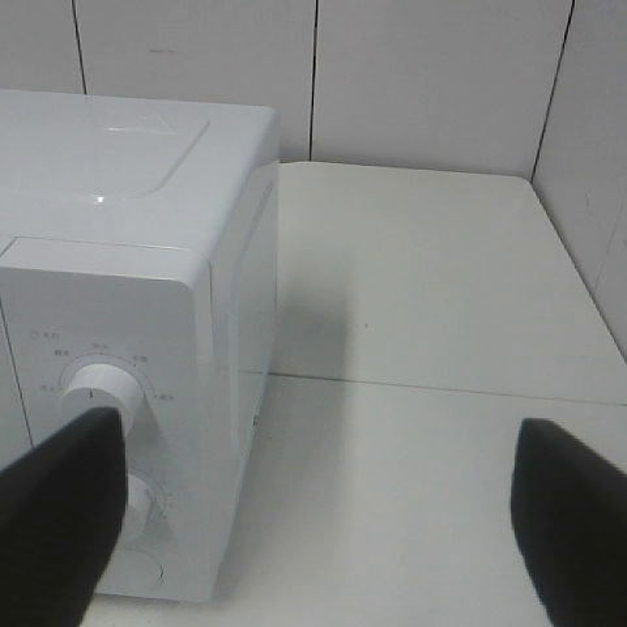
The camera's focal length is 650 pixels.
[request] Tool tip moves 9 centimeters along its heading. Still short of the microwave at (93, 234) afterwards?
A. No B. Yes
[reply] B.
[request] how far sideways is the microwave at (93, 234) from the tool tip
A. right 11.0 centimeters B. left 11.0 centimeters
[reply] B.
